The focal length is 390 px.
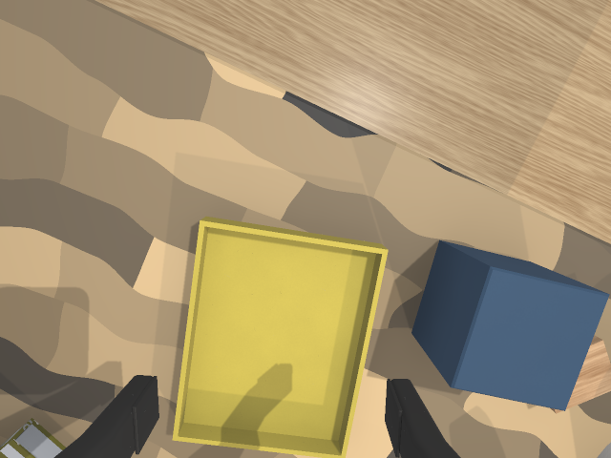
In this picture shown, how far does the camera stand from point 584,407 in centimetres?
23.9

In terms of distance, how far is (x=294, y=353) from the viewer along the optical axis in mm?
221

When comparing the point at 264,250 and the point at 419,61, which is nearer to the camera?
the point at 264,250

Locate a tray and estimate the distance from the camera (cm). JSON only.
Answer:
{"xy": [276, 338], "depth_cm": 21.9}

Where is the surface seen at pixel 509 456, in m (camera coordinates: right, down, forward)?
(0.126, 0.141, 0.242)

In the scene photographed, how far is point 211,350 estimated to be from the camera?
219mm

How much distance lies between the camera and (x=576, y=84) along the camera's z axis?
899 mm

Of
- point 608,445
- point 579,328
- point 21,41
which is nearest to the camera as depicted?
point 579,328

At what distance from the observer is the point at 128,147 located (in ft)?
0.660

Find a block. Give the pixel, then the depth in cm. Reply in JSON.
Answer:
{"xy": [506, 325], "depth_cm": 16.5}

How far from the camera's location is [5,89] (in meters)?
0.194

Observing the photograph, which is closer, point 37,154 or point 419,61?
point 37,154

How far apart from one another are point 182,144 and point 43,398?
165mm

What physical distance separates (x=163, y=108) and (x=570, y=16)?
1.032 meters

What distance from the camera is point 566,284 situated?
16.4cm

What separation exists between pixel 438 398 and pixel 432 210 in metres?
0.113

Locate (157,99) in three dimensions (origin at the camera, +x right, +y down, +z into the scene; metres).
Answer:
(-0.075, -0.065, 0.198)

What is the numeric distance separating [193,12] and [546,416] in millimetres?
918

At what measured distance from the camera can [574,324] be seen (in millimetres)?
166
